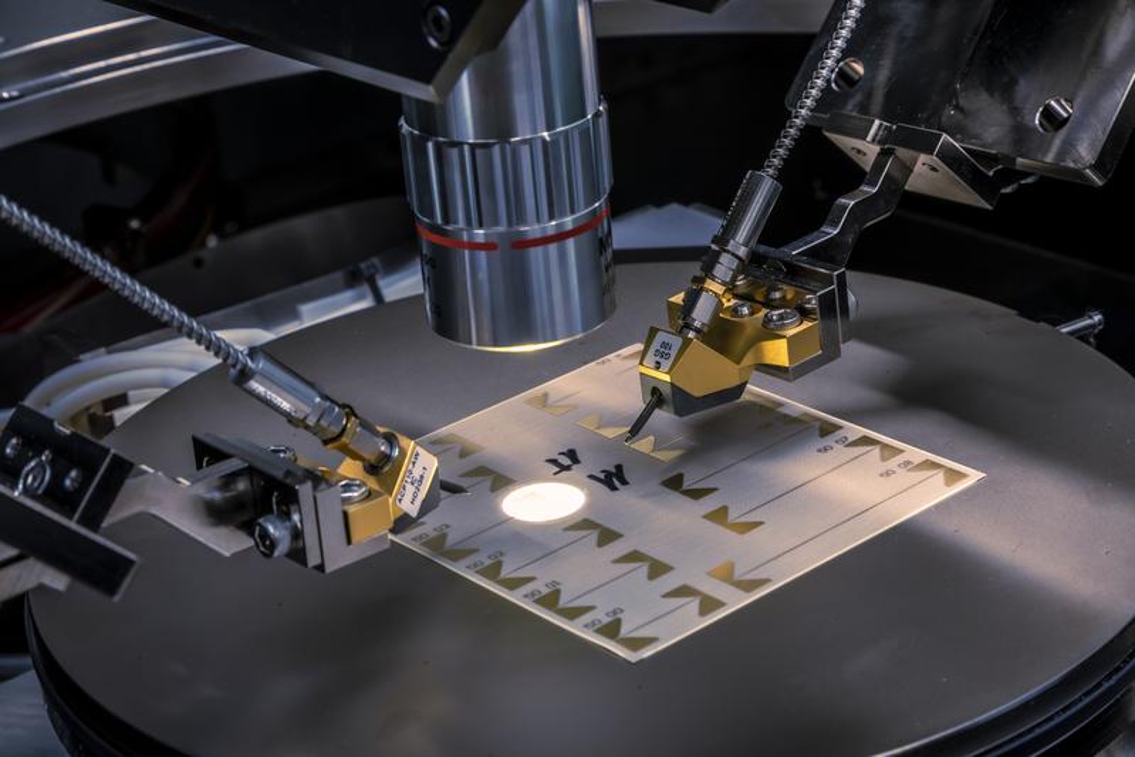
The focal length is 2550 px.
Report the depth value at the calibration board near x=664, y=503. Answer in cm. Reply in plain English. The distance from the camera to the calibration board near x=664, y=503 is 42.6 centimetres.
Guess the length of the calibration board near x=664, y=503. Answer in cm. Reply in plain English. Physically, the calibration board near x=664, y=503 is about 9.8 centimetres in length.
